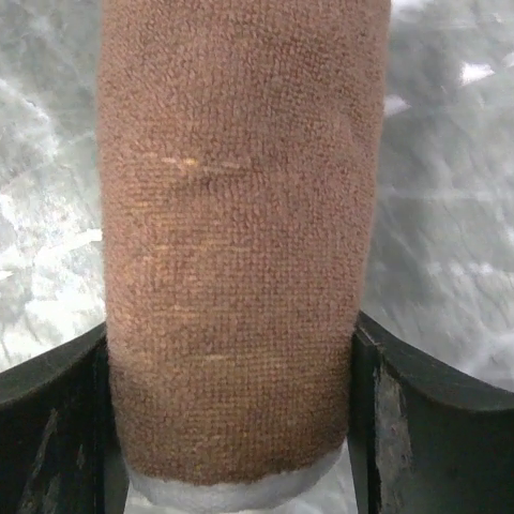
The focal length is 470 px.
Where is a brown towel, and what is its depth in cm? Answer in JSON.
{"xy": [242, 79], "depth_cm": 9.2}
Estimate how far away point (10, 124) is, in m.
0.172
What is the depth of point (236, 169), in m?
0.094
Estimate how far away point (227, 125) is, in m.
0.092
